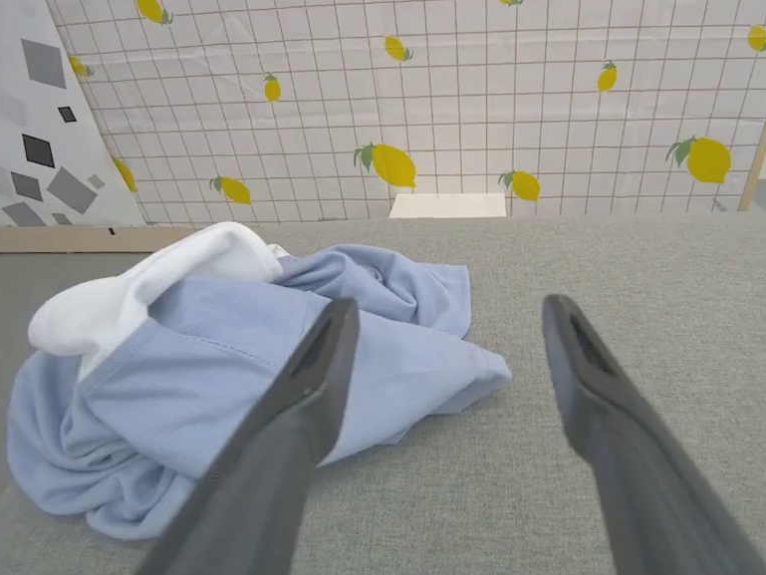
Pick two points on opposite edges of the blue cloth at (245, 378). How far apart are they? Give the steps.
Real span ~ 28.0 cm
Opposite edges: (11, 470), (468, 291)
Span in pixels = sqrt((468 - 11)**2 + (470 - 291)**2) = 491 px
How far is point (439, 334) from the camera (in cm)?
27.7
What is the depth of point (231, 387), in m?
0.224
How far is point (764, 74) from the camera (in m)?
0.803
